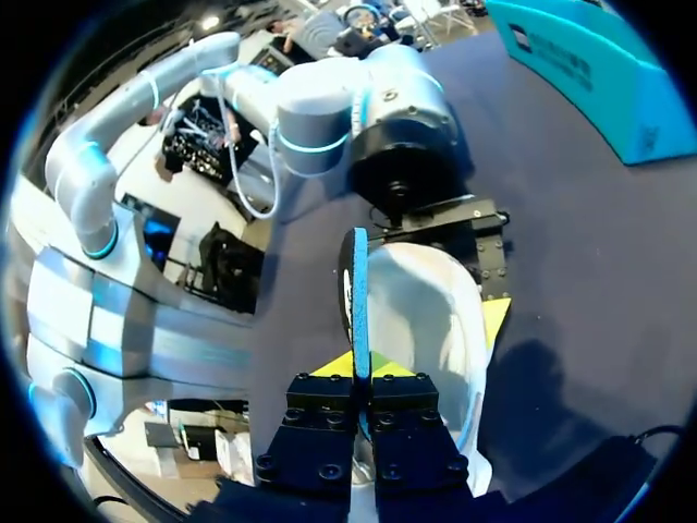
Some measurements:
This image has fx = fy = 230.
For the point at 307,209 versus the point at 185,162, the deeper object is the point at 185,162.
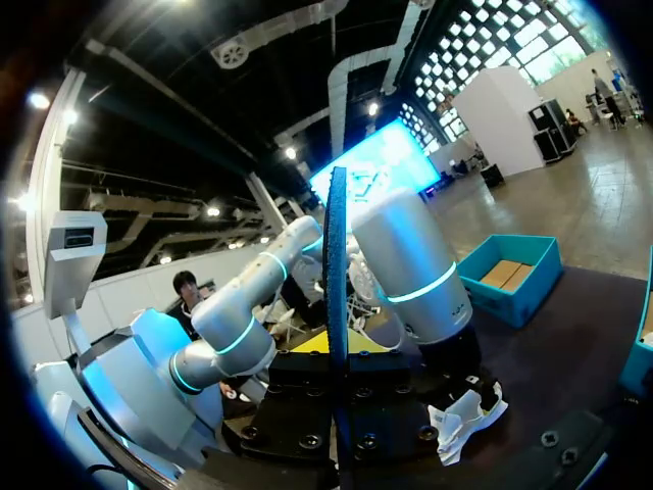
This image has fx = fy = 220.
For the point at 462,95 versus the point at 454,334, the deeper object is the point at 462,95.
